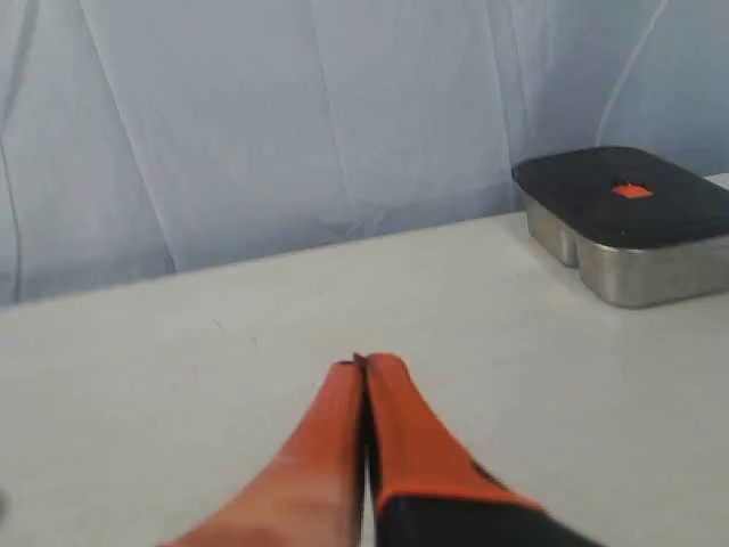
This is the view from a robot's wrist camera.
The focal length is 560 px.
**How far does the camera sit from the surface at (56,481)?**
Approx. 41.6 cm.

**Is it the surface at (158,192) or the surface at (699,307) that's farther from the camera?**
The surface at (158,192).

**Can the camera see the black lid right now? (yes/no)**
Yes.

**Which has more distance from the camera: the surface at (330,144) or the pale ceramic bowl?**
Not in this picture.

